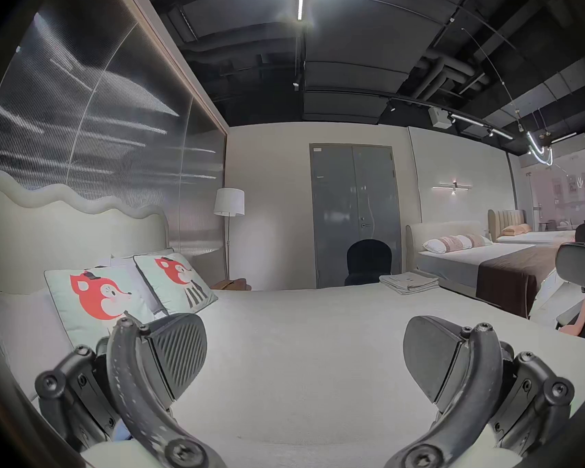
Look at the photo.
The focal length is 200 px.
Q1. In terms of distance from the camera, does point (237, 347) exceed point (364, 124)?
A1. No.

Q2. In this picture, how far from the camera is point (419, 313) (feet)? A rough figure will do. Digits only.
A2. 2

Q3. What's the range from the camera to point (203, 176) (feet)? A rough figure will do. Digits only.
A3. 7

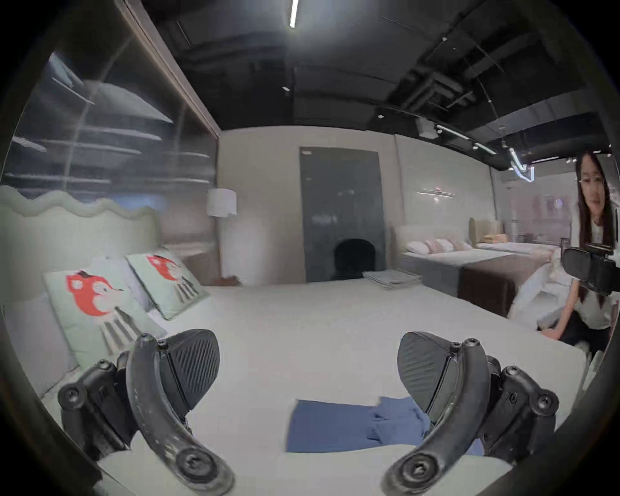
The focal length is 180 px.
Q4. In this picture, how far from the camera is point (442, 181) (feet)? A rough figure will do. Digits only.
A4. 10

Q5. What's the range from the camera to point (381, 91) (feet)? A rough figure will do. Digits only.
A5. 6

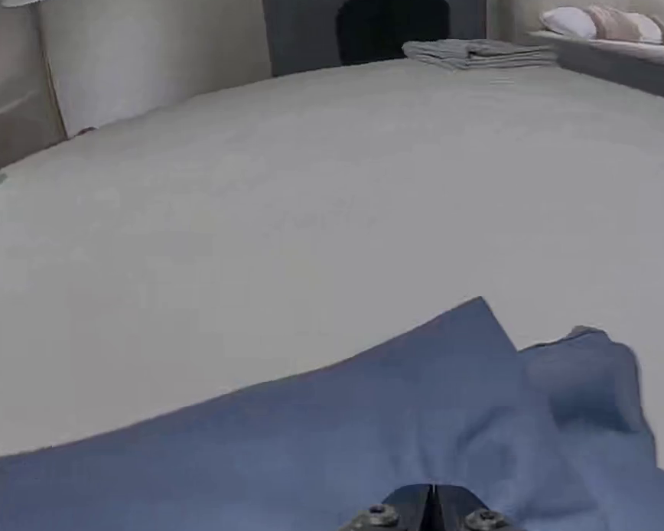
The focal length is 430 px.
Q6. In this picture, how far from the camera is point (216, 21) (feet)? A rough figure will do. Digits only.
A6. 8

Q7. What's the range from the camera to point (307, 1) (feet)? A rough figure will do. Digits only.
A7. 8

